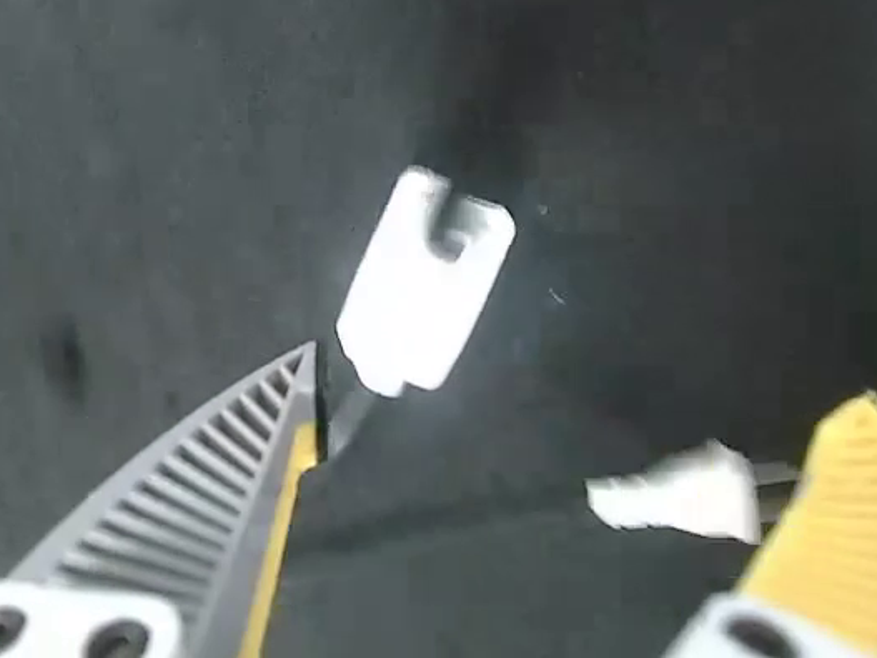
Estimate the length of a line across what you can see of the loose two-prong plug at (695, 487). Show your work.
Real span: about 5.3 cm
Opposite edges: (603, 478), (787, 497)
Apparent span = sqrt((787 - 603)^2 + (497 - 478)^2) = 185 px
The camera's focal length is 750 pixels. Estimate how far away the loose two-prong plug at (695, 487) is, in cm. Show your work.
Distance = focal length * real span / apparent span = 750 * 5.3 / 185 = 21.5 cm
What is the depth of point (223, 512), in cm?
9.2
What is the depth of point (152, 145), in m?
0.21
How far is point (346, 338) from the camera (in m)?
0.20
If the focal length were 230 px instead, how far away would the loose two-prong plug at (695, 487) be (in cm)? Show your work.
Distance = focal length * real span / apparent span = 230 * 5.3 / 185 = 6.6 cm
